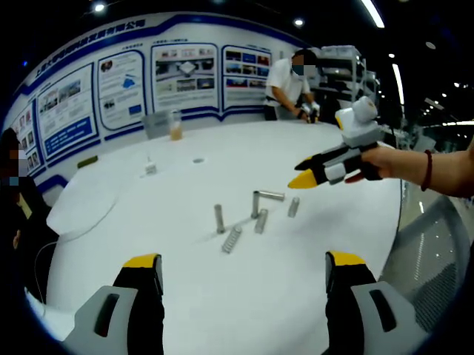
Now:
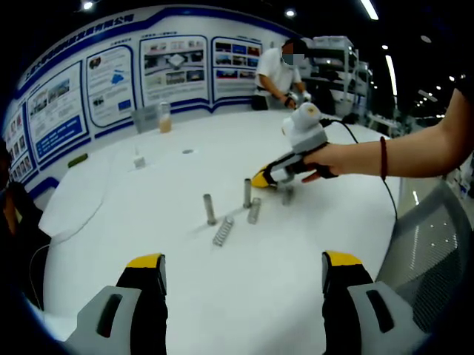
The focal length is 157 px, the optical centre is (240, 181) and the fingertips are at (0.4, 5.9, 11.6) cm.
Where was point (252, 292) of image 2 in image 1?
[257, 296]
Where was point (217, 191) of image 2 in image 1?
[227, 201]
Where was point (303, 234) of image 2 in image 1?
[308, 244]
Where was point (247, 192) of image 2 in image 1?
[255, 204]
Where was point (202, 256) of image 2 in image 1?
[209, 262]
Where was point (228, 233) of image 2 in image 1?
[236, 242]
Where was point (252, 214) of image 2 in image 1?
[259, 224]
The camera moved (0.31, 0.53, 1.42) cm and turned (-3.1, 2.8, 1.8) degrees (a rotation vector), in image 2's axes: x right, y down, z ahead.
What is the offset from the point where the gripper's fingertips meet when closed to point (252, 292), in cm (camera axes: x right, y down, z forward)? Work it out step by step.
In image 1: (257, 296)
Lens distortion: too large to triangulate
Depth by eye ~ 15.6 cm
Right of the camera ~ 1.5 cm
Down from the camera ~ 13.6 cm
Offset = (right, down, depth) - fingertips = (1.5, 13.6, 15.6) - (0.4, 5.9, 11.6) = (1.1, 7.7, 4.0) cm
If I closed now, would that point be between the fingertips? no
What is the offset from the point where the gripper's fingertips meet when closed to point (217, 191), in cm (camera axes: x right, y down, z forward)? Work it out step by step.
In image 1: (227, 201)
Lens distortion: small
Without the rotation = (227, 201) rotated by (3.1, -2.8, -1.8) degrees = (220, 193)
Parallax in x = 220 - 217 = 3 px, too small to triangulate
Depth by eye ~ 33.1 cm
Right of the camera ~ -5.0 cm
Down from the camera ~ 2.1 cm
Offset = (right, down, depth) - fingertips = (-5.0, 2.1, 33.1) - (0.4, 5.9, 11.6) = (-5.4, -3.8, 21.5) cm
If I closed now, would that point be between the fingertips? no
